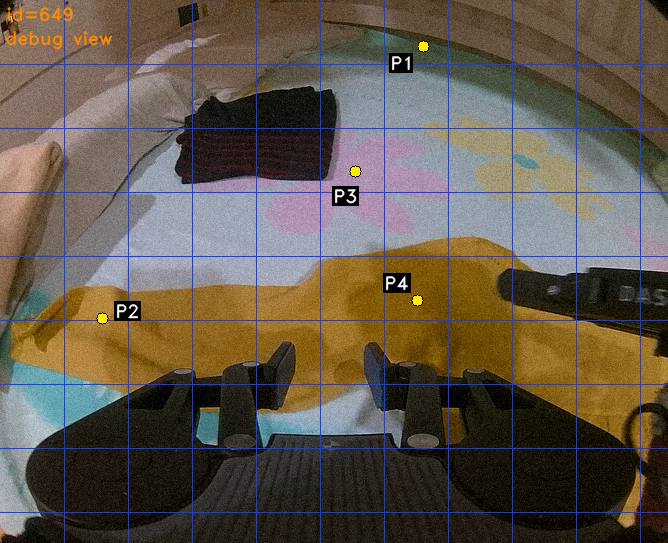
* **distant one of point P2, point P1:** point P1
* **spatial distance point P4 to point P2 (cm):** 27.5
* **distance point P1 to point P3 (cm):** 70.8
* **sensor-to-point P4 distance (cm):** 24.4
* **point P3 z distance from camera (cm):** 35.4
